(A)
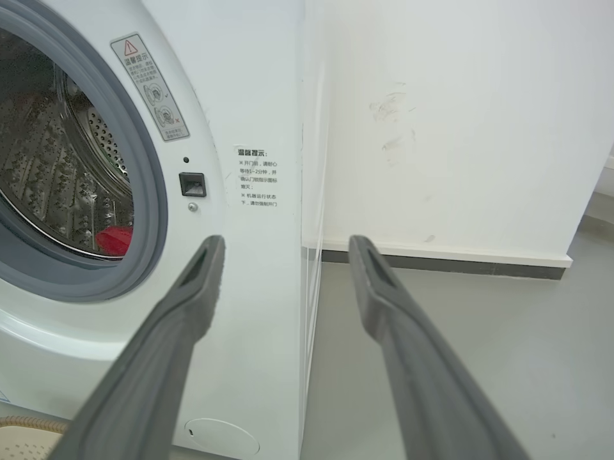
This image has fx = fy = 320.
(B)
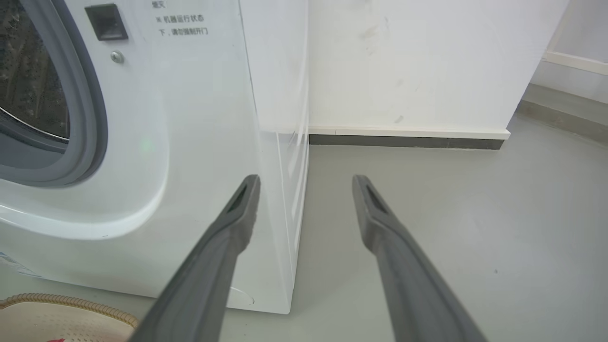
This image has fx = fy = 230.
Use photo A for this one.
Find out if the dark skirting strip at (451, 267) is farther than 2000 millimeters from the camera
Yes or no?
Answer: no
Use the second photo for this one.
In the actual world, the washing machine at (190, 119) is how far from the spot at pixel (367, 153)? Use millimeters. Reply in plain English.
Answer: The actual distance between the washing machine at (190, 119) and the spot at pixel (367, 153) is close to 723 millimeters.
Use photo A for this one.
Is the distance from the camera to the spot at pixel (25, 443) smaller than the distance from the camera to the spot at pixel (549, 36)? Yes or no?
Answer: yes
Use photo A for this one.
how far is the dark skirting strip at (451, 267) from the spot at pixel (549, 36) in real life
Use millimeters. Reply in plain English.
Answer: The actual distance between the spot at pixel (549, 36) and the dark skirting strip at (451, 267) is close to 583 millimeters.
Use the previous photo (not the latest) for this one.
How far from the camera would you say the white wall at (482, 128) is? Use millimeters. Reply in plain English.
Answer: The range from the camera to the white wall at (482, 128) is 757 millimeters.
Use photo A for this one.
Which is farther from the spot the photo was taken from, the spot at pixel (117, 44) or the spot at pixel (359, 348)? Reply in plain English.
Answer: Measured from the camera, the farther of the spot at pixel (117, 44) and the spot at pixel (359, 348) is the spot at pixel (359, 348).
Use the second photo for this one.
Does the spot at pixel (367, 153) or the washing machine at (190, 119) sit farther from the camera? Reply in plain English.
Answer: Of the spot at pixel (367, 153) and the washing machine at (190, 119), the more distant from the viewpoint is the spot at pixel (367, 153).
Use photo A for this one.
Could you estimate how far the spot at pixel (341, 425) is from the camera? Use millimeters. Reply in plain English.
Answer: Along the camera's viewing axis, the spot at pixel (341, 425) is 563 millimeters out.
